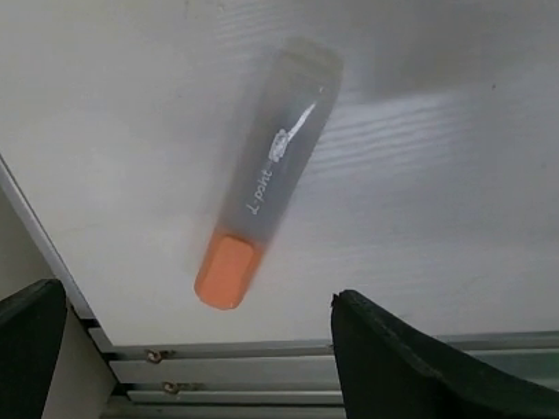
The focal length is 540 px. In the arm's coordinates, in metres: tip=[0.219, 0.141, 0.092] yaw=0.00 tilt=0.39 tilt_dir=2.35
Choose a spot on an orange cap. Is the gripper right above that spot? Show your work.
Orange cap: pixel (231, 264)
Going straight down, the gripper lands at: (255, 177)
Error right in the image ~ -0.008 m
Error up in the image ~ -0.041 m
Image right, in the arm's axes = (cos(yaw), sin(yaw)) = (cos(0.00), sin(0.00)) = (1.000, 0.000)
Image up, in the arm's axes = (-sin(yaw), cos(yaw)) = (0.000, 1.000)
Move = error right * image right + error up * image up = -0.008 * (1.000, 0.000) + (-0.041) * (0.000, 1.000) = (-0.008, -0.041) m
Target = tip + move = (0.219, 0.141) + (-0.008, -0.041) = (0.211, 0.100) m
Length of the move = sqrt((-0.008)**2 + (-0.041)**2) = 0.042 m
Lined up (within 0.02 m)? 0.042 >= 0.02, so no
